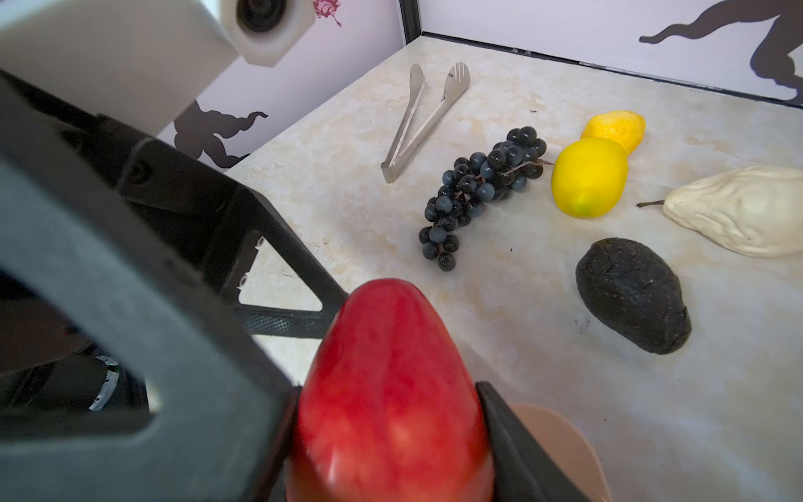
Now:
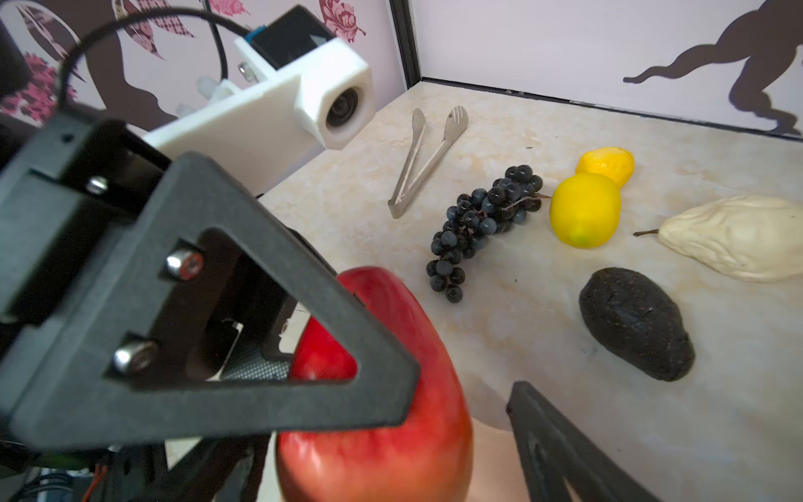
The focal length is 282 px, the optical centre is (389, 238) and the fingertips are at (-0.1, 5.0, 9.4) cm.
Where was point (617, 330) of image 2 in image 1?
[614, 302]
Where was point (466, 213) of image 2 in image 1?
[463, 178]
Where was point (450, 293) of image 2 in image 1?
[443, 261]
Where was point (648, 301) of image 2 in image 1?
[650, 273]
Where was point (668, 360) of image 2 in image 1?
[664, 333]
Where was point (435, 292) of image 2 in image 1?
[427, 259]
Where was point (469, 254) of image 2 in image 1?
[463, 222]
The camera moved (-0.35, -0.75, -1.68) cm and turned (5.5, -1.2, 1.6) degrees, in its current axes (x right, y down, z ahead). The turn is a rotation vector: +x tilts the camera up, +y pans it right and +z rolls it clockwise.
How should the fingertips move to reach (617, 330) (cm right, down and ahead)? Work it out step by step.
In image 1: (614, 302)
Lens distortion: small
With the camera's turn undone = (614, 302) rotated by (-5.5, 1.2, -1.6) degrees = (632, 326)
Parallax in x = 632 - 617 = 15 px
Pixels from centre = 632 - 389 = 243 px
Depth = (focal length * move right - pixels from centre * move ahead) / parallax = (282 * (-0.35) - 243 * (-1.68)) / 15 = (-98.7 - (-408.24)) / 15 = 309.54 / 15 = 20.6 cm
Right of the camera: about 16.7 cm
Down from the camera: about 6.3 cm
From the fingertips = (right, down, depth) - fingertips = (16.7, 6.3, 20.6) - (-0.1, 5.0, 9.4) = (16.8, 1.3, 11.2) cm
Is that point where the fingertips would close? no
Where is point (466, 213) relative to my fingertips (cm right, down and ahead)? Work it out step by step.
In image 1: (463, 178)
Lens distortion: small, but non-square pixels can throw off triangulation
Depth by eye: about 31.3 cm
Right of the camera: about 8.5 cm
Down from the camera: about -2.6 cm
From the fingertips = (right, down, depth) - fingertips = (8.5, -2.6, 31.3) - (-0.1, 5.0, 9.4) = (8.6, -7.6, 21.9) cm
Is that point where the fingertips would close? no
